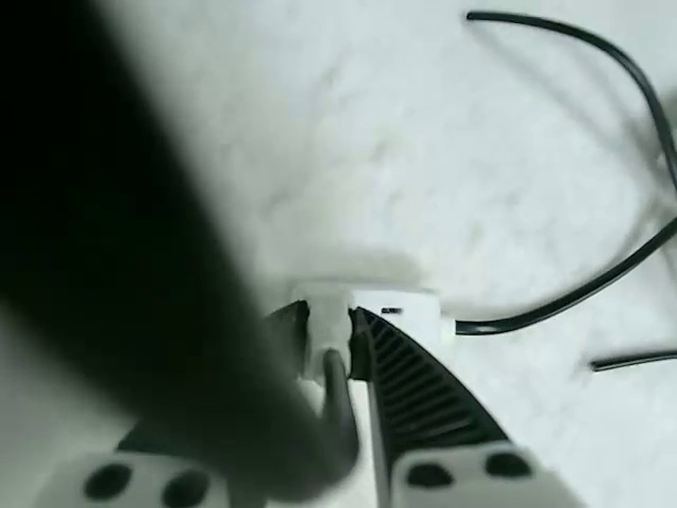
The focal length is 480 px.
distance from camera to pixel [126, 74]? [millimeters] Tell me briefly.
The distance from the camera to pixel [126, 74] is 173mm.
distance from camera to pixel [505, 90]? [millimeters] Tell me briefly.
The distance from the camera to pixel [505, 90] is 201mm.
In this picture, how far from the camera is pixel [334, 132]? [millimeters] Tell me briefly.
The depth of pixel [334, 132] is 185mm.
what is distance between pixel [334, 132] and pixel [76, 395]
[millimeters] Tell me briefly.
The 3D distance between pixel [334, 132] and pixel [76, 395] comes to 127mm.
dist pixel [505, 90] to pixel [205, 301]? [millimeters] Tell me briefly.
distance from pixel [505, 90] to pixel [205, 301] is roughly 147mm
